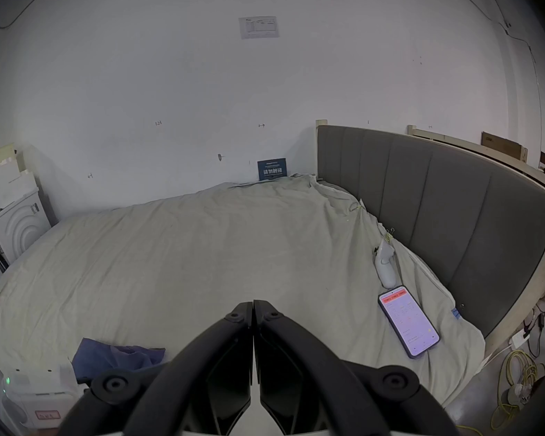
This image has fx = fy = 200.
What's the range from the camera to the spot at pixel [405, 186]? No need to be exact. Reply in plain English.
Approximately 0.45m.
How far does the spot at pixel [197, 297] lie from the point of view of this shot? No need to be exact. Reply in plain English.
Depth: 0.42m.
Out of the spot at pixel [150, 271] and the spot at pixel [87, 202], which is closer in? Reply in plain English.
The spot at pixel [150, 271], by the look of it.
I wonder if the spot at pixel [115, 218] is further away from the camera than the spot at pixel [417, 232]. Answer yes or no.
yes
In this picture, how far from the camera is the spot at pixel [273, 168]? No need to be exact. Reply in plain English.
Looks like 1.20m.
